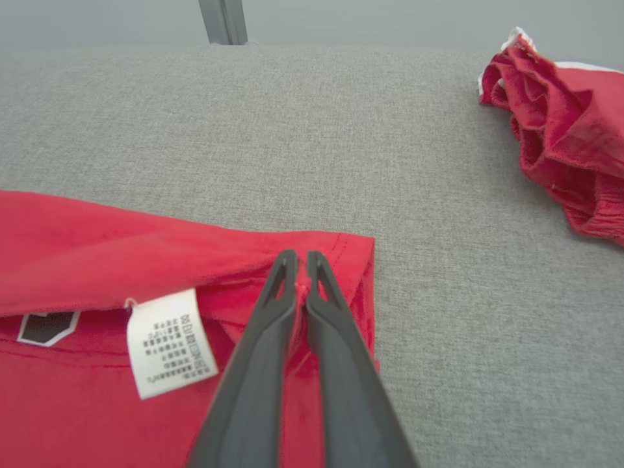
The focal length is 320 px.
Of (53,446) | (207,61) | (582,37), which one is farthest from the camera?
(582,37)

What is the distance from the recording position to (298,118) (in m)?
0.234

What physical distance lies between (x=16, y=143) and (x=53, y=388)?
0.198m

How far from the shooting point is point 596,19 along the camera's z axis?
52.3cm

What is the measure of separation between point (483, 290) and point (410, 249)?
0.039m

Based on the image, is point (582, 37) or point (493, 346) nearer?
point (493, 346)

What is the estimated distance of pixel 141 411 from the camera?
0.414ft

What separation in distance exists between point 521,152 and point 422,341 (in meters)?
0.125

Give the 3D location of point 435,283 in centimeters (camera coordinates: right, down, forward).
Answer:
(6.0, 2.4, 16.3)

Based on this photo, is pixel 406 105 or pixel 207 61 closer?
pixel 406 105

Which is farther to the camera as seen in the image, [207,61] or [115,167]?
[207,61]

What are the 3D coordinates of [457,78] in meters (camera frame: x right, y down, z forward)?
(0.120, -0.129, 0.272)

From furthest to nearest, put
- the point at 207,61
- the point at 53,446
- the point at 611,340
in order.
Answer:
the point at 207,61 → the point at 611,340 → the point at 53,446

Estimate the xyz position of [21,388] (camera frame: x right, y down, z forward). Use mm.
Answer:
(-131, 70, 132)

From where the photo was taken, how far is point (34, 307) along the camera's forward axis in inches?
4.91

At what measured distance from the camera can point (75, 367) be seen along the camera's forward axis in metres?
0.136

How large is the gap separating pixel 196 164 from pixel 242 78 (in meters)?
0.109

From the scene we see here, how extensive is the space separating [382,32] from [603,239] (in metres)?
0.525

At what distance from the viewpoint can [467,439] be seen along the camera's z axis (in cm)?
12.9

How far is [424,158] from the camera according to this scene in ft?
0.692

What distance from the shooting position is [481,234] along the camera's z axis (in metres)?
0.179

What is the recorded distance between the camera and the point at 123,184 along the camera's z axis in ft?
0.646

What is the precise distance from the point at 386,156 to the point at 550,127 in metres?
0.084
